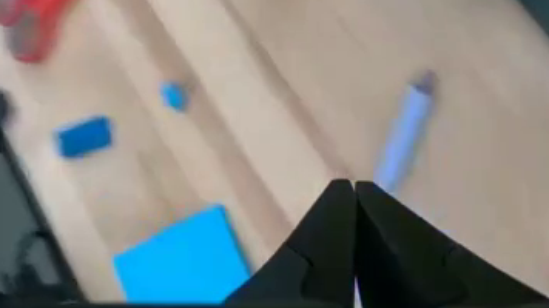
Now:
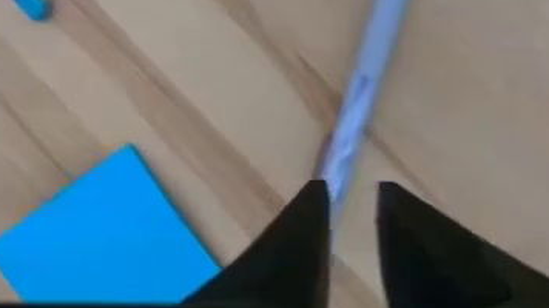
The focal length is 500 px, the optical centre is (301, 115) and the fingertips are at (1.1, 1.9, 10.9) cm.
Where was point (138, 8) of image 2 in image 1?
[240, 111]
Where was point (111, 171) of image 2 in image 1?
[203, 219]
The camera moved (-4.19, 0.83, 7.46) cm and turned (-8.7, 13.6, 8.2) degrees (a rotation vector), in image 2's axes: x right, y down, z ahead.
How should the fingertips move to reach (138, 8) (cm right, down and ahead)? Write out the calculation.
Same point in image 1: (240, 111)
Lens distortion: small
Corrected for the turn = (240, 111) rotated by (8.7, -13.6, -8.2) degrees = (107, 50)
Parallax in y = 50 - 8 = 42 px
Pixels from centre = 50 - 115 = -65 px
Depth = (focal length * move down - pixels from centre * move ahead) / parallax = (500 * 0.83 - (-65) * 7.46) / 42 = (415 - (-484.9)) / 42 = 899.9 / 42 = 21.4 cm
Right of the camera = (x - centre x) * depth / focal length = (138 - 301) * 21.4 / 500 = -7.0 cm
Down from the camera = (y - centre y) * depth / focal length = (8 - 115) * 21.4 / 500 = -4.6 cm
Offset = (right, down, depth) - fingertips = (-7.0, -4.6, 21.4) - (1.1, 1.9, 10.9) = (-8.1, -6.5, 10.5) cm
Would closing now pinch that exact spot? no
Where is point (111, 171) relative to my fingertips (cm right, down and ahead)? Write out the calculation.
Same point in image 1: (203, 219)
Lens distortion: small
Corrected for the turn = (203, 219) rotated by (8.7, -13.6, -8.2) degrees = (87, 169)
Parallax in x = 87 - 111 = -24 px
Pixels from centre = 87 - 301 = -214 px
Depth = (focal length * move right - pixels from centre * move ahead) / parallax = (500 * (-4.19) - (-214) * 7.46) / (-24) = (-2095 - (-1596.44)) / (-24) = -498.56 / (-24) = 20.8 cm
Right of the camera = (x - centre x) * depth / focal length = (111 - 301) * 20.8 / 500 = -7.9 cm
Down from the camera = (y - centre y) * depth / focal length = (171 - 115) * 20.8 / 500 = 2.3 cm
Offset = (right, down, depth) - fingertips = (-7.9, 2.3, 20.8) - (1.1, 1.9, 10.9) = (-9.0, 0.4, 9.9) cm
Would closing now pinch that exact spot? no
